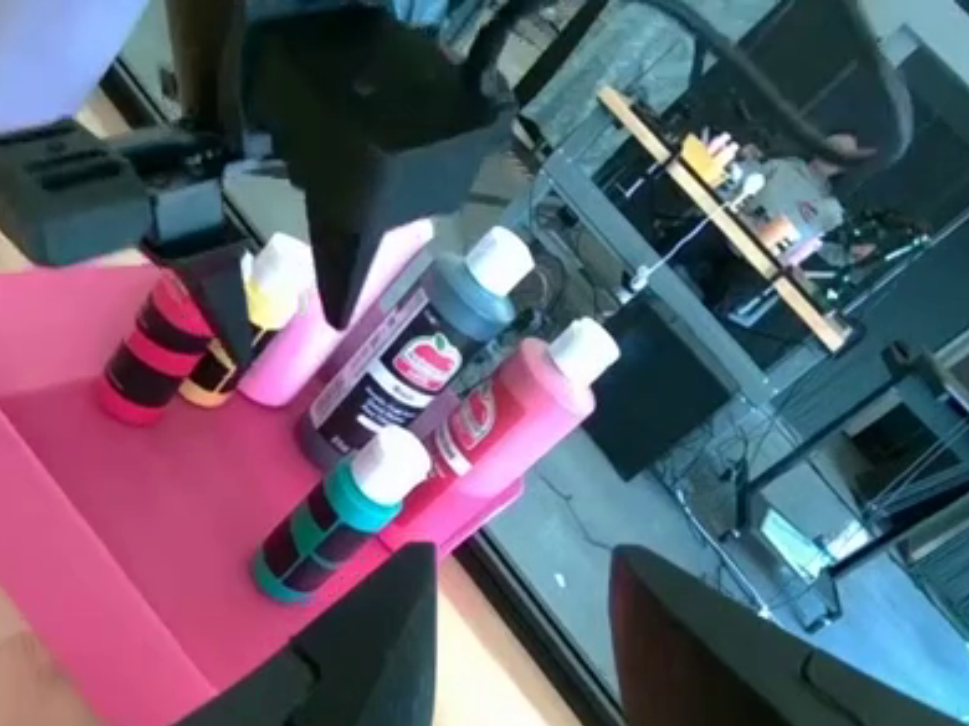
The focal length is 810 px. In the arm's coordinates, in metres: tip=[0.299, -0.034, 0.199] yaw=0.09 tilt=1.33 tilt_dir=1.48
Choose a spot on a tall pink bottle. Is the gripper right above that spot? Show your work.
Tall pink bottle: pixel (518, 413)
Spot straight below the gripper: below the image
Offset right in the image: about 0.105 m
Offset up in the image: about 0.247 m
Image right, in the arm's axes = (cos(yaw), sin(yaw)) = (cos(0.09), sin(0.09)) = (0.996, 0.090)
Image up, in the arm's axes = (-sin(yaw), cos(yaw)) = (-0.090, 0.996)
Move = offset right * image right + offset up * image up = 0.105 * (0.996, 0.090) + 0.247 * (-0.090, 0.996) = (0.082, 0.255) m
New position = tip + move = (0.299, -0.034) + (0.082, 0.255) = (0.381, 0.221) m
Distance to move = sqrt(0.082^2 + 0.255^2) = 0.268 m
Lined up (within 0.02 m)? 0.268 >= 0.02, so no
